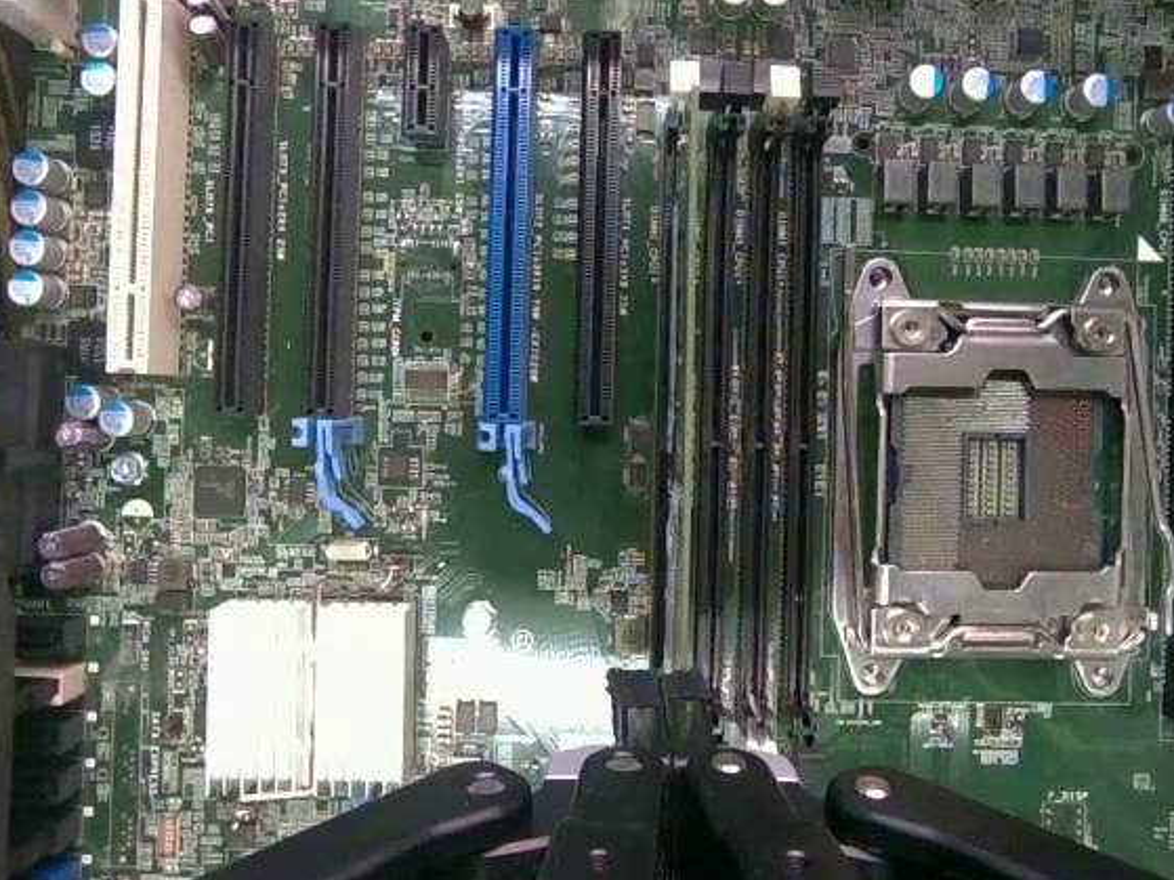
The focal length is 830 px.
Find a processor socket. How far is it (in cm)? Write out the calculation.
Pixel: (1000, 545)
Opposite edges: (1003, 656), (1008, 305)
Size in the image = sqrt((1008 - 1003)^2 + (656 - 305)^2) = 351 px
Physical size ≈ 8.2 cm
Distance = focal length * physical size / size in the image = 830 * 8.2 / 351 = 19.4 cm
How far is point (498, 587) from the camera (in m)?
0.193
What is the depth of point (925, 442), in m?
0.194
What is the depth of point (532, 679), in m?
0.193
